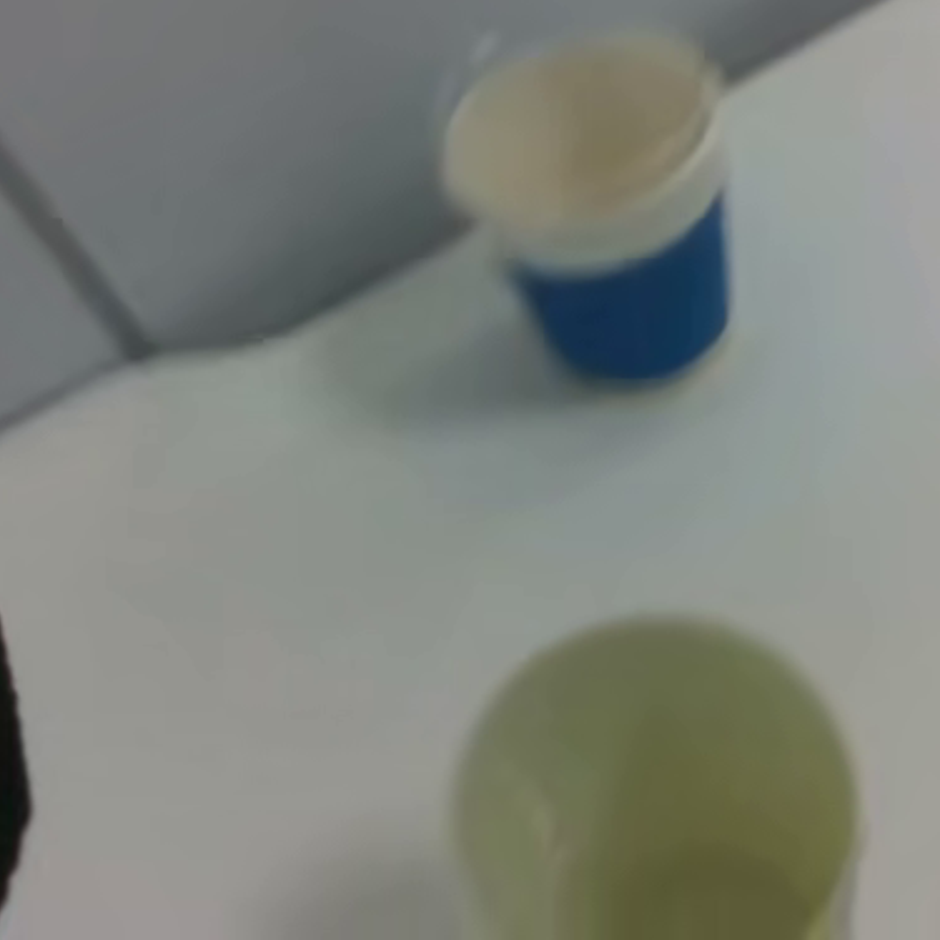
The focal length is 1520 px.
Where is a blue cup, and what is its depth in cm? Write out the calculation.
Pixel: (580, 149)
Opposite edges: (579, 42), (592, 376)
Apparent size = √((592 − 579)² + (376 − 42)²) = 334 px
Real size ≈ 9.7 cm
Distance = focal length × real size ÷ apparent size = 1520 × 9.7 ÷ 334 = 44.1 cm
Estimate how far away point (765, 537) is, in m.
0.402
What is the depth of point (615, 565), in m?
0.406
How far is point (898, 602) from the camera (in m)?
0.378
